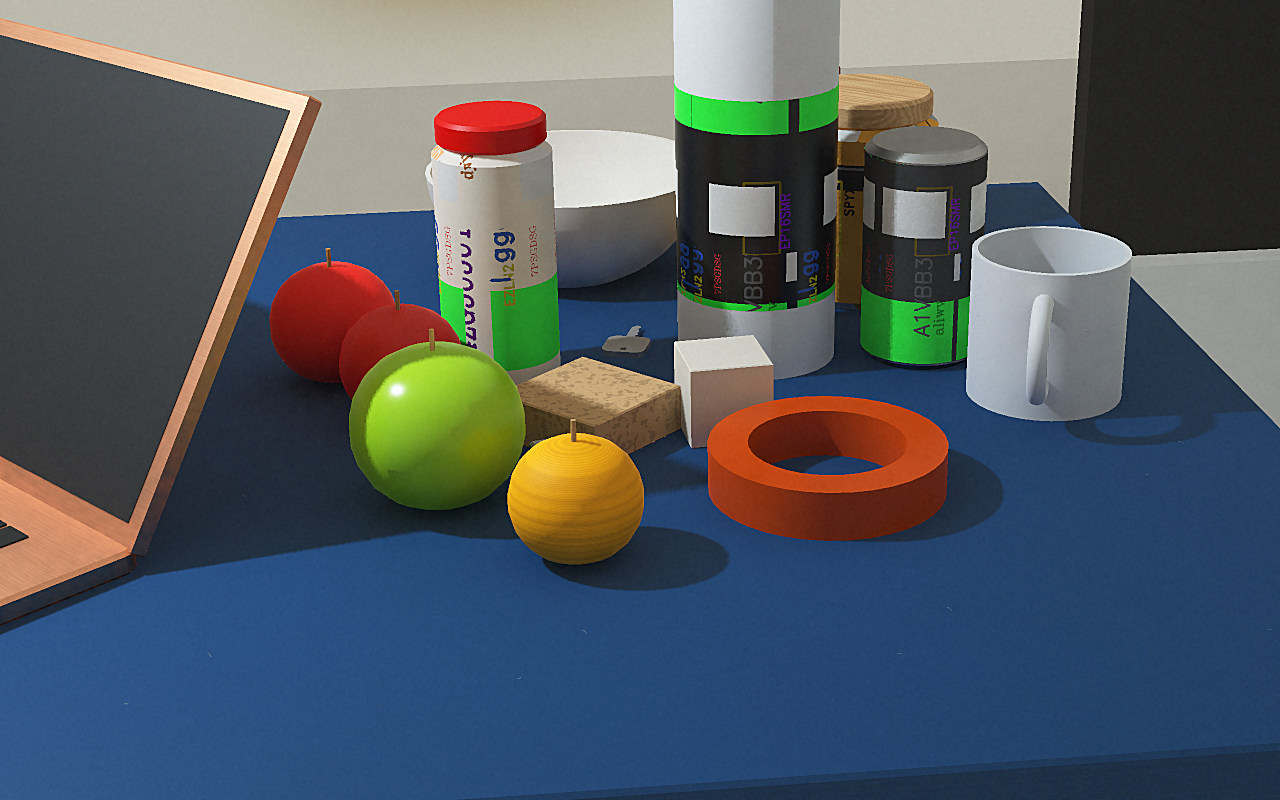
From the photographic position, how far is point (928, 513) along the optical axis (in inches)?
36.37

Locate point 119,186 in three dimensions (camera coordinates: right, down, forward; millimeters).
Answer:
(-251, -103, 961)

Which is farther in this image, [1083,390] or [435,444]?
[1083,390]

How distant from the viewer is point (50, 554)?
883mm

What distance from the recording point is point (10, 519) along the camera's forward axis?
0.917m

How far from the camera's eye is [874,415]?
3.207 feet

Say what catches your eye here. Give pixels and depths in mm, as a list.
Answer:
- jar (498,233): 1030 mm
- box (600,404): 996 mm

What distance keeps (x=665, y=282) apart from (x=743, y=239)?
0.615 ft

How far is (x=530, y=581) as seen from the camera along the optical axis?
2.872ft

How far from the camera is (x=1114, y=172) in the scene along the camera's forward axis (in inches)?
151.25

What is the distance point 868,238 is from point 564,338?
0.188 metres

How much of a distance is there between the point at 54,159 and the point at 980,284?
1.554 ft

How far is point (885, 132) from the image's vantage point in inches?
42.99

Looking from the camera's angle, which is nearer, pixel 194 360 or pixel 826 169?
pixel 194 360

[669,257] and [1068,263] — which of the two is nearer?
[1068,263]

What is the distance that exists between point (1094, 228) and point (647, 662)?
3228 mm

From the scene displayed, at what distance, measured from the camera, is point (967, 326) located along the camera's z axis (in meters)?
1.092

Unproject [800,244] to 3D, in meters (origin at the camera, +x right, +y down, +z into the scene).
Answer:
(0.086, -0.083, 1.063)
